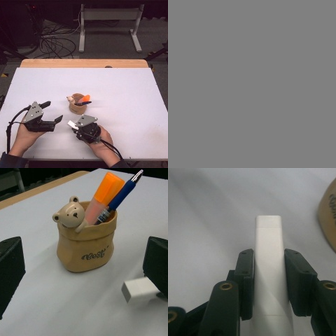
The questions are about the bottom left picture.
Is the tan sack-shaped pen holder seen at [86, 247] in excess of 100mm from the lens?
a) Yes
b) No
a) Yes
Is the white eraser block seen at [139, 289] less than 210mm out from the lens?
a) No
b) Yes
b) Yes
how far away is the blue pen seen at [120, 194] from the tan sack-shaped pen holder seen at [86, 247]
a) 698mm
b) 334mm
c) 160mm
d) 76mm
d) 76mm
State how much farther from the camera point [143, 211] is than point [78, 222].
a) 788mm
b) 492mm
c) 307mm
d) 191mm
d) 191mm
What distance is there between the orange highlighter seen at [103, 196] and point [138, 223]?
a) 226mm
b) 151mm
b) 151mm
